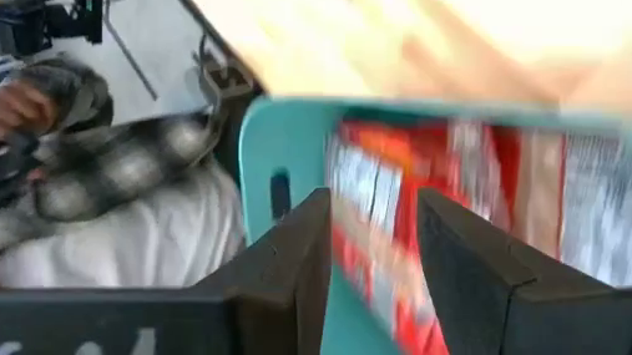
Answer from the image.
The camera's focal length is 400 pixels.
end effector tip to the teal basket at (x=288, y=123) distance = 0.20 m
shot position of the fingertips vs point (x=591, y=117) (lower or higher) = lower
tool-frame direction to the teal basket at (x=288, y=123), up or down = down
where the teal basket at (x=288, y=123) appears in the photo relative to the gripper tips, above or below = above
